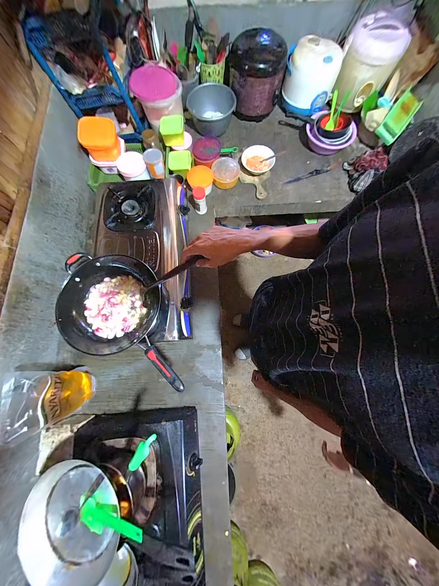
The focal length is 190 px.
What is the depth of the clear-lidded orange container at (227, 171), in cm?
90.9
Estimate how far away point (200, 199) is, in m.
0.821
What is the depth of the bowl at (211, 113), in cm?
94.7
